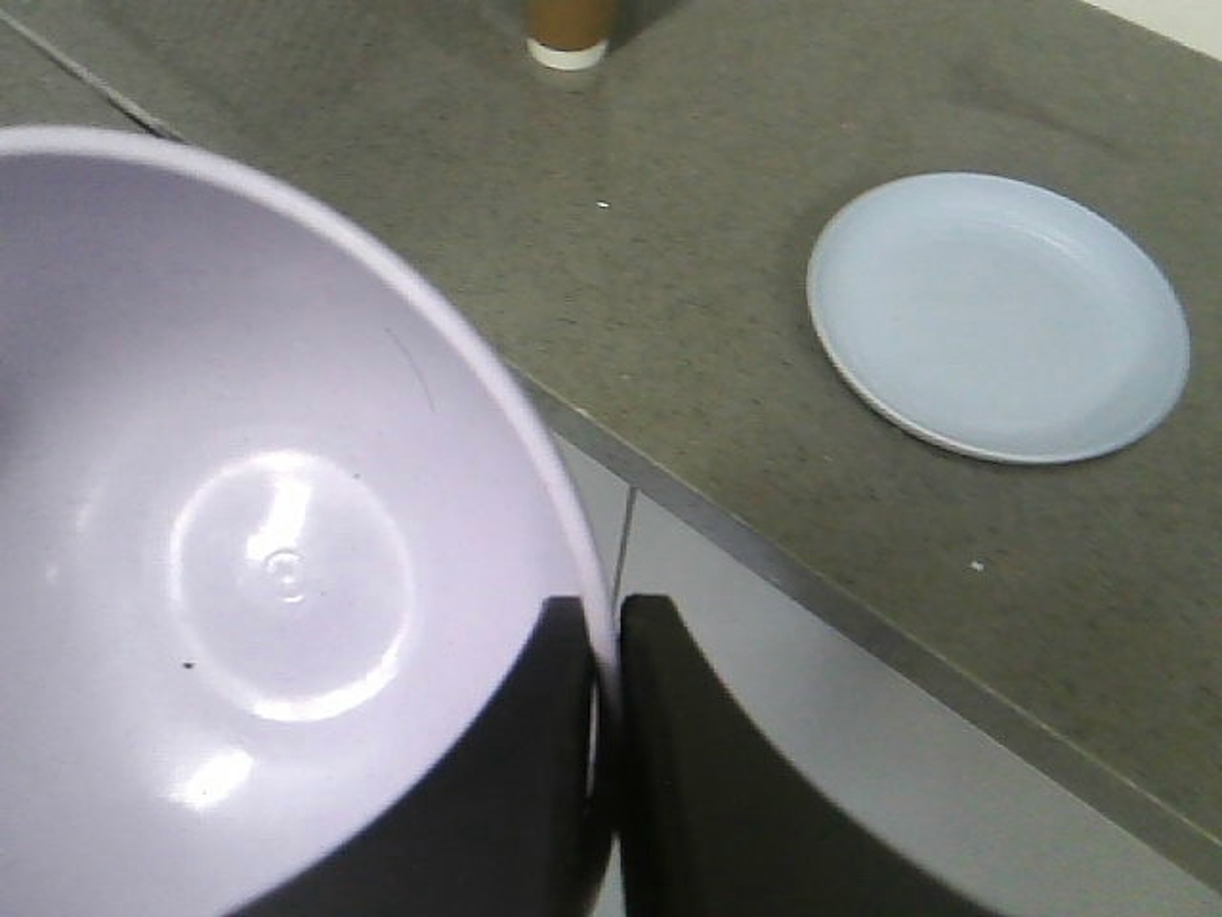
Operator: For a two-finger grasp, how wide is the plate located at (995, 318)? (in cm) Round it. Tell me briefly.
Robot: Measured across, the plate located at (995, 318) comes to 22 cm.
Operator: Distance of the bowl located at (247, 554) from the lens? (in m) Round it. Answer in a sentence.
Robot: Looking through the camera, the bowl located at (247, 554) is about 0.17 m away.
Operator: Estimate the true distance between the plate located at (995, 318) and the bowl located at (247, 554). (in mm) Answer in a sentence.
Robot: The direct distance between the plate located at (995, 318) and the bowl located at (247, 554) works out to 526 mm.
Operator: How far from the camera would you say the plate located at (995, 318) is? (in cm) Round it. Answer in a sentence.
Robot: Relative to the camera, the plate located at (995, 318) sits at a depth of 59 cm.
